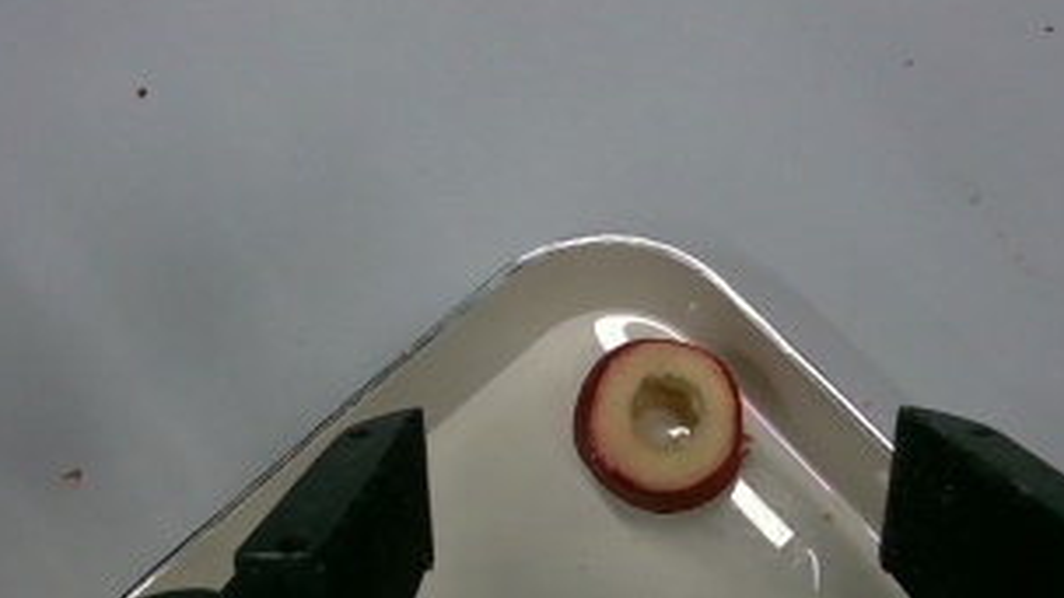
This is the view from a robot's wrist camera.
Q1. Quick one: is the fruit slice at pixel (659, 438) under 1 centimetre wide?
Options: Yes | No
A1. No

Q2. Distance of the fruit slice at pixel (659, 438) from the lens?
Options: 25.8 centimetres | 13.3 centimetres | 49.8 centimetres
A2. 13.3 centimetres

